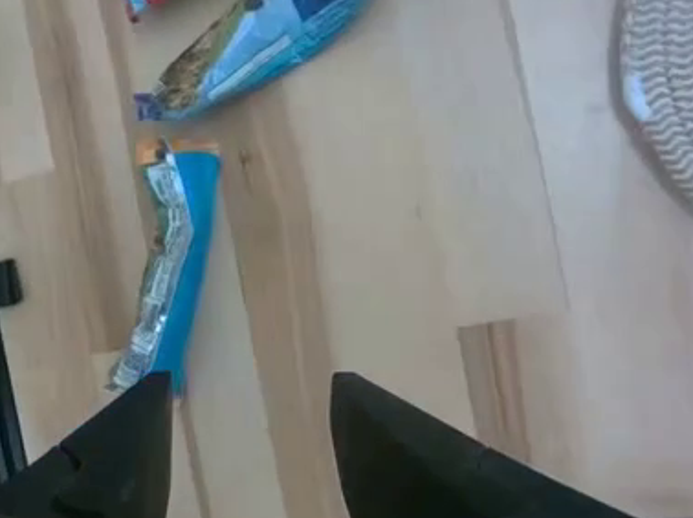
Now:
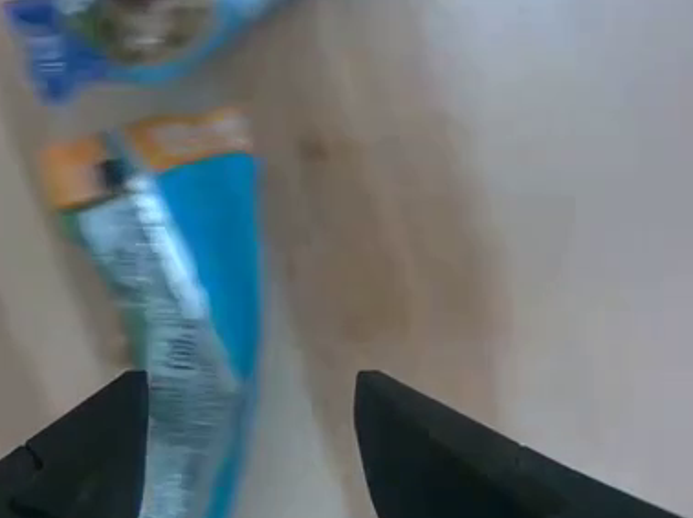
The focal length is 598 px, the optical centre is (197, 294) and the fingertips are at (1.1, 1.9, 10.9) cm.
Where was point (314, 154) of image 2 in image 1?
[246, 159]
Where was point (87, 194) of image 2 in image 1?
[151, 161]
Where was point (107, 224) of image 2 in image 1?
[155, 166]
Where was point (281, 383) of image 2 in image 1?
[221, 253]
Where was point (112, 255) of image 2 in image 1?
[156, 185]
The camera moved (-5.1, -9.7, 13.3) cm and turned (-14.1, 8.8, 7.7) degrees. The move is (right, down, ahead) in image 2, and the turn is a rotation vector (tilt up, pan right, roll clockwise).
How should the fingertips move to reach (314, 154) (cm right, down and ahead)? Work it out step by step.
Match in image 1: (246, 159)
Lens distortion: small
With the camera's turn undone = (246, 159) rotated by (14.1, -8.8, -7.7) degrees = (123, -8)
Shift in x = 123 - 314 = -191 px
Pixels from centre = 123 - 197 = -74 px
Depth = (focal length * move right - pixels from centre * move ahead) / shift = (598 * (-5.1) - (-74) * 13.3) / (-191) = (-3049.8 - (-984.2)) / (-191) = -2065.6 / (-191) = 10.8 cm
Right of the camera = (x - centre x) * depth / focal length = (314 - 197) * 10.8 / 598 = 2.1 cm
Down from the camera = (y - centre y) * depth / focal length = (154 - 294) * 10.8 / 598 = -2.5 cm
From the fingertips = (right, down, depth) - fingertips = (2.1, -2.5, 10.8) - (1.1, 1.9, 10.9) = (1.0, -4.4, -0.1) cm
Between the fingers? no
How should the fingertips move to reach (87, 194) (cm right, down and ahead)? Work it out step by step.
Match in image 1: (151, 161)
Lens distortion: small
With the camera's turn undone = (151, 161) rotated by (14.1, -8.8, -7.7) degrees = (17, 3)
Shift in y = 3 - 194 = -191 px
Pixels from centre = 3 - 294 = -291 px
Depth = (focal length * move down - pixels from centre * move ahead) / shift = (598 * (-9.7) - (-291) * 13.3) / (-191) = (-5800.6 - (-3870.3)) / (-191) = -1930.3 / (-191) = 10.1 cm
Right of the camera = (x - centre x) * depth / focal length = (87 - 197) * 10.1 / 598 = -1.9 cm
Down from the camera = (y - centre y) * depth / focal length = (194 - 294) * 10.1 / 598 = -1.7 cm
From the fingertips = (right, down, depth) - fingertips = (-1.9, -1.7, 10.1) - (1.1, 1.9, 10.9) = (-3.0, -3.6, -0.8) cm
Between the fingers? no
